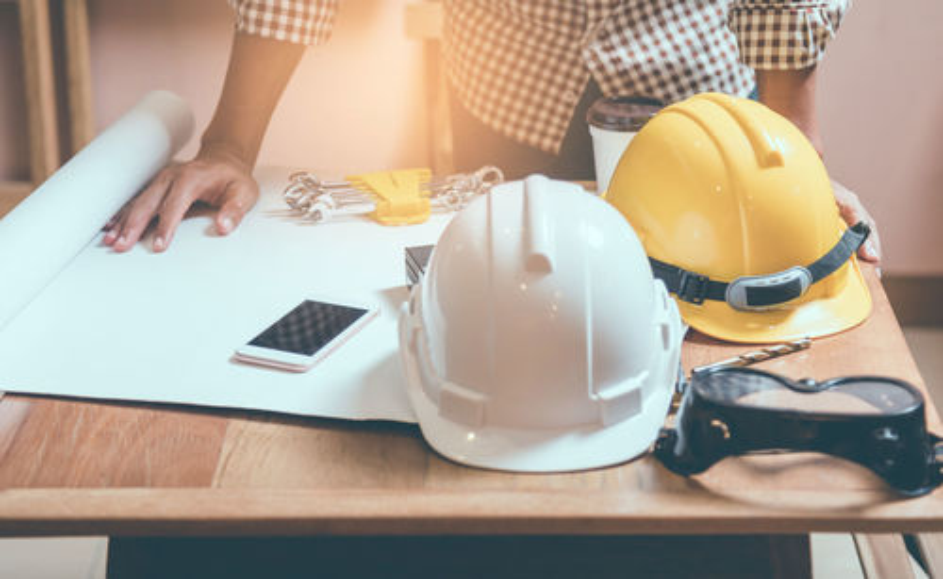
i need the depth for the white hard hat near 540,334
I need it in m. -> About 1.09 m.
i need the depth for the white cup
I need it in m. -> About 1.51 m.
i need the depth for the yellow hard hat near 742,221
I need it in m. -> About 1.25 m.
